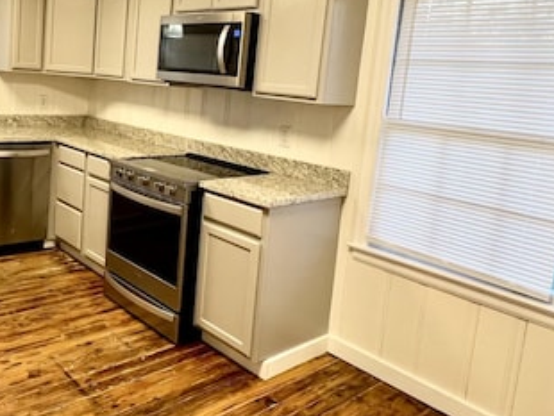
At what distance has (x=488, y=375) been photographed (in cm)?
277

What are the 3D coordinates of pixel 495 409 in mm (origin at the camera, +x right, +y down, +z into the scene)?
(907, 853, 2778)

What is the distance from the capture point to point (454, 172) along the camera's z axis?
108 inches

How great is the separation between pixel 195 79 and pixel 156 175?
0.66m

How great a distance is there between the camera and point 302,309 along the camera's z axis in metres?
3.09

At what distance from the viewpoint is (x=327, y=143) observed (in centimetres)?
319

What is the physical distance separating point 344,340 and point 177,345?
916mm

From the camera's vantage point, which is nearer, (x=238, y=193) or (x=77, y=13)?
(x=238, y=193)

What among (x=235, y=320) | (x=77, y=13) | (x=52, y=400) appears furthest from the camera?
(x=77, y=13)

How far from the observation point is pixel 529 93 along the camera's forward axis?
2493 millimetres

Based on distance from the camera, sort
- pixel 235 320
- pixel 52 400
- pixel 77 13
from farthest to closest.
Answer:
pixel 77 13 → pixel 235 320 → pixel 52 400

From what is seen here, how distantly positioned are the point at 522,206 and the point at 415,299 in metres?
0.68

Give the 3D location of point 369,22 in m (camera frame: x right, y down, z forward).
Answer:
(0.47, -0.99, 2.92)

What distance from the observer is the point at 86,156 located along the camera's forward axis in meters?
3.78

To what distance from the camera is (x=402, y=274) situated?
9.74 feet

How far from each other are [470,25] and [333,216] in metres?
1.16

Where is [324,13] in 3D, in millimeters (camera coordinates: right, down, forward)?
(230, -996, 2756)

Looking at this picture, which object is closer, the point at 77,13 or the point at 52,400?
the point at 52,400

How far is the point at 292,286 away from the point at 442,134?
3.46ft

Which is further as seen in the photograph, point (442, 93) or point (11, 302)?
point (11, 302)

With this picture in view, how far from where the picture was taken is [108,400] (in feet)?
8.21

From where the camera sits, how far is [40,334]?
2936mm

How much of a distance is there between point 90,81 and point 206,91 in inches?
64.3
